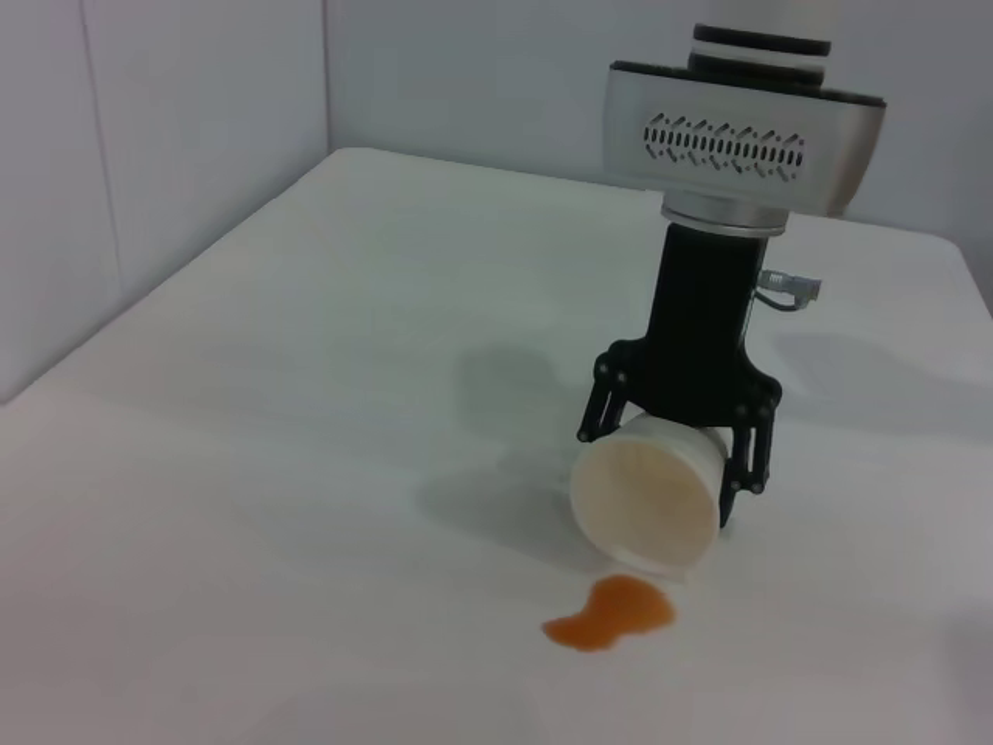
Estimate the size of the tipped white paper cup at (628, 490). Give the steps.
Real span ≈ 7.0 cm
Opposite edges: (569, 477), (719, 510)
Apparent span = √((719 - 569)² + (510 - 477)²) = 154 px
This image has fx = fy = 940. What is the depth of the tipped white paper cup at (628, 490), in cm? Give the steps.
Depth = focal length × real span / apparent span = 940 × 7.0 / 154 = 42.7 cm
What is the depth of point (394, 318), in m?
0.637
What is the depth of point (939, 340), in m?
0.681
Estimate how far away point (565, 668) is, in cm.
39.8
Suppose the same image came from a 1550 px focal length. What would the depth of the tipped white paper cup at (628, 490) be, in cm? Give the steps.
Depth = focal length × real span / apparent span = 1550 × 7.0 / 154 = 70.5 cm
